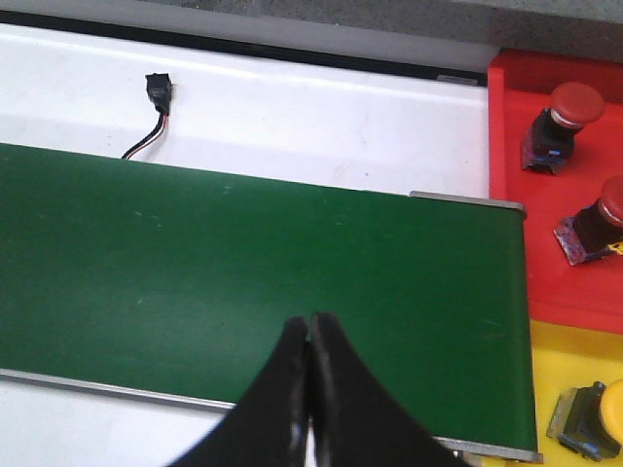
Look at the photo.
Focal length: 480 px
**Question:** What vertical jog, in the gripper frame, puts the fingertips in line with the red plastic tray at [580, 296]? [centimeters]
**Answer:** Shift 10.9 centimeters down.

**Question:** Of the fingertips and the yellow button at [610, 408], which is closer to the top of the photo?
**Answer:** The fingertips are nearer the top of the photo than the yellow button at [610, 408].

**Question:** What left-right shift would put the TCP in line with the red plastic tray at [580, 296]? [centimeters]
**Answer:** About 20.1 centimeters right.

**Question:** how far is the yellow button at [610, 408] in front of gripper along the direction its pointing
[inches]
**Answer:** About 4.4 inches.

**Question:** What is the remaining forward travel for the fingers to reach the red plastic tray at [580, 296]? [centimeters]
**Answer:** That'd be 22.6 centimeters.

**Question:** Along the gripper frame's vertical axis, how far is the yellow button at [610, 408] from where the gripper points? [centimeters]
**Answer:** You'd move 11.5 centimeters down.

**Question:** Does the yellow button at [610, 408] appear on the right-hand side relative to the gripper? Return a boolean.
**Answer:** True

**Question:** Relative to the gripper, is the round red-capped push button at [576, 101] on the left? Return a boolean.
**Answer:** False

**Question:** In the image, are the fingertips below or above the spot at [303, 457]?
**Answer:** In the image, the fingertips are above the spot at [303, 457].

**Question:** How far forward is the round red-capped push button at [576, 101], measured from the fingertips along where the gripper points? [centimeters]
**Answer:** 26.6 centimeters more.

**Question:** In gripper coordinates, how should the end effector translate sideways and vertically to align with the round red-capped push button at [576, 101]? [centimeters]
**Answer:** Go 19.1 centimeters right and 3.0 centimeters up.

